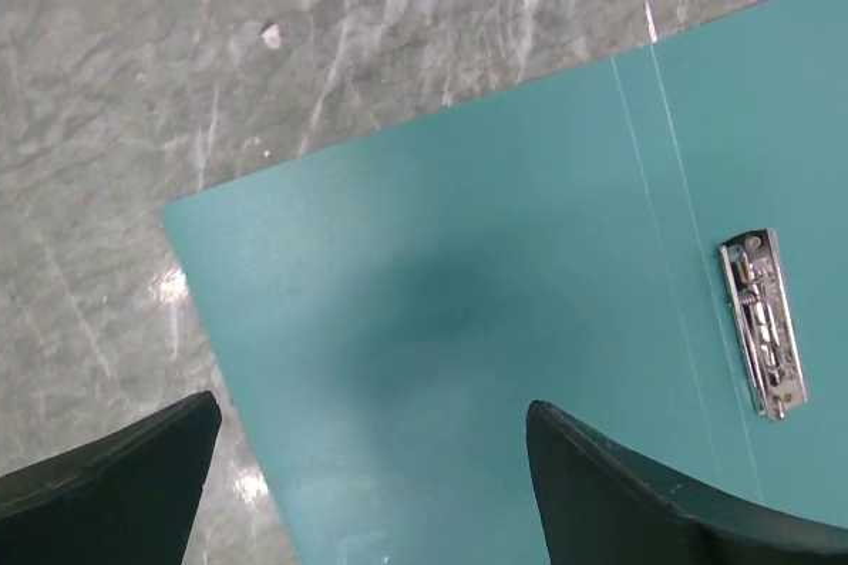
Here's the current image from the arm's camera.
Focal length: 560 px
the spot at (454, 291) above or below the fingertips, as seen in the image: above
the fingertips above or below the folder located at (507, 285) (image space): below
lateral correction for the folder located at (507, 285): right
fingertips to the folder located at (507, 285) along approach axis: 0.124 m
